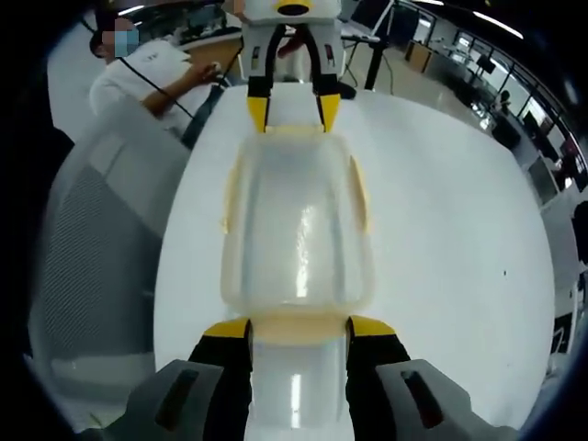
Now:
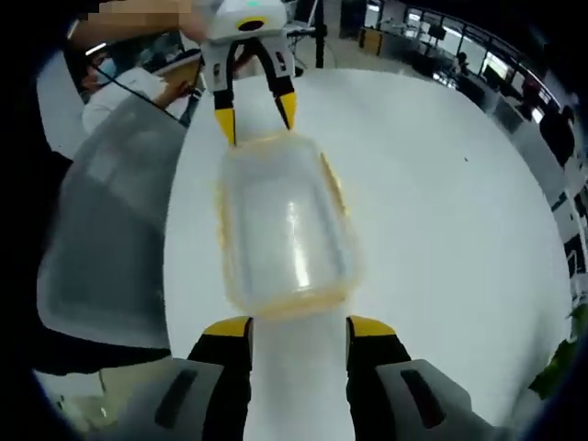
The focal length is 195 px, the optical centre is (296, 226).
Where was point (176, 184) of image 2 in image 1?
[166, 250]
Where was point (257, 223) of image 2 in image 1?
[262, 355]
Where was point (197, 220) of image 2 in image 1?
[190, 323]
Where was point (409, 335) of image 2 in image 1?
out of view
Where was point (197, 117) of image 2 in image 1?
[207, 132]
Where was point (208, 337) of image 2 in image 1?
on the gripper
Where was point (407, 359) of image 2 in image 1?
on the gripper
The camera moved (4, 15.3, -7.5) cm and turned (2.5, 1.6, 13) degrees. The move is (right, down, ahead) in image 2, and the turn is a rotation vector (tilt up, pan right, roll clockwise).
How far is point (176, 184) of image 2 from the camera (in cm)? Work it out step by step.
In image 1: (166, 250)
Lens distortion: too large to triangulate
Depth ≈ 28.4 cm
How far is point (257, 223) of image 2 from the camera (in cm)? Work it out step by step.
In image 1: (262, 355)
Lens distortion: too large to triangulate
Depth ≈ 24.0 cm
